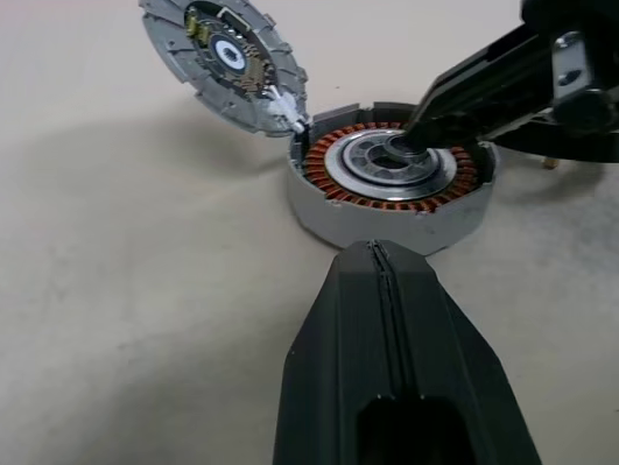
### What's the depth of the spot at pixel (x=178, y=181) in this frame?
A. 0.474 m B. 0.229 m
B

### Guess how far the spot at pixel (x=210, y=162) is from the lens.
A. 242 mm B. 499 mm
A

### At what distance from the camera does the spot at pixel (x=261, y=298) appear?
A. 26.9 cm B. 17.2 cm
B

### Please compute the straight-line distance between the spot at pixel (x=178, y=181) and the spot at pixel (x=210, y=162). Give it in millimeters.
21 mm

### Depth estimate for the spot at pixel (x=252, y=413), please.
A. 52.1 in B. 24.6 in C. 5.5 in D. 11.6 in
C

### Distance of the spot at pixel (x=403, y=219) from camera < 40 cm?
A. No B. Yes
B

